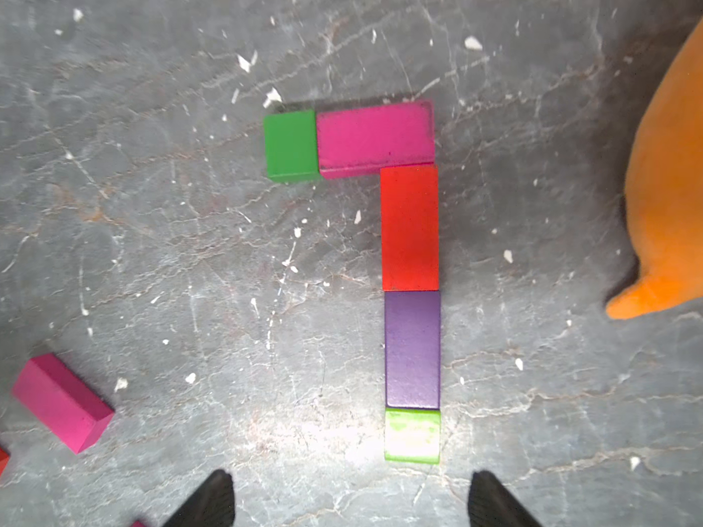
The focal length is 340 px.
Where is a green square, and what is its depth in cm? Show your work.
Position in the image: (291, 144)
Endpoints: (265, 148), (316, 145)
Span in the image = √((316 − 265)² + (148 − 145)²) = 51 px
Physical span ≈ 2.8 cm
Depth = focal length × physical span ÷ span in the image = 340 × 2.8 ÷ 51 = 18.7 cm
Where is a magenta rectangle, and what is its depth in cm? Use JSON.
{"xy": [374, 138], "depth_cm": 17.4}
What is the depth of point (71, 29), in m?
0.205
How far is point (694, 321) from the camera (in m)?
0.175
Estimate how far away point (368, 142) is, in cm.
17.5
